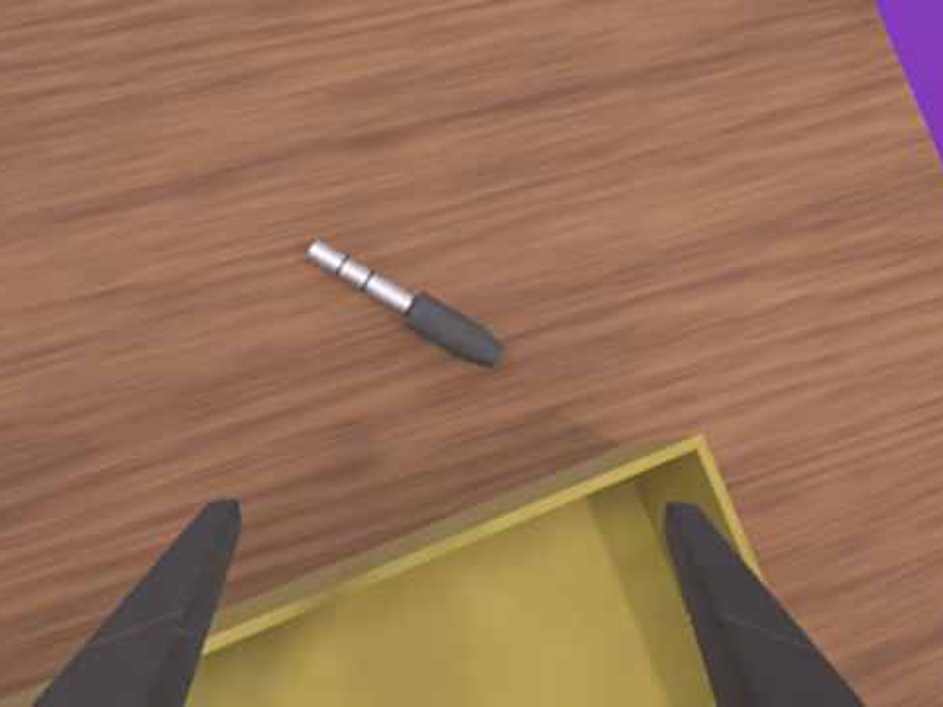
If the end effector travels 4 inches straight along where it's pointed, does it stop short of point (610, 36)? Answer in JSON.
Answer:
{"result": true}
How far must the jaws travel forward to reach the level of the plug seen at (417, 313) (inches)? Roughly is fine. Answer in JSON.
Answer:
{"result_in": 3}
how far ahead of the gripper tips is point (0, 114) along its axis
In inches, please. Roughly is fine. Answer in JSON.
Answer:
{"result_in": 4}
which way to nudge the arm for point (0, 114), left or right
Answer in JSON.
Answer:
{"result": "left"}
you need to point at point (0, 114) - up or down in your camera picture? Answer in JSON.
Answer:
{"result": "up"}
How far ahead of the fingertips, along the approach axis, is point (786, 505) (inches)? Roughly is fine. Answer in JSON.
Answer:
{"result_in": 3}
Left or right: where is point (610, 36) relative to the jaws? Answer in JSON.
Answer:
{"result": "right"}
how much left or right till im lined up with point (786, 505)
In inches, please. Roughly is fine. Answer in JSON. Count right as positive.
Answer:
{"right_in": 4}
